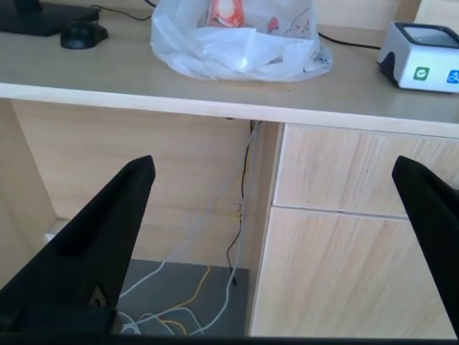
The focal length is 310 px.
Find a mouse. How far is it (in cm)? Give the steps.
Position in the image: (84, 34)
Endpoints: (60, 35), (108, 35)
Size in pixels = 108 − 60 = 48 px
Real size ≈ 7.4 cm
Depth = focal length × real size / size in pixels = 310 × 7.4 / 48 = 47.8 cm
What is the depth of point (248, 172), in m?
0.932
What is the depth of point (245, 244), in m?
1.143
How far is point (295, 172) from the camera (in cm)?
40.2
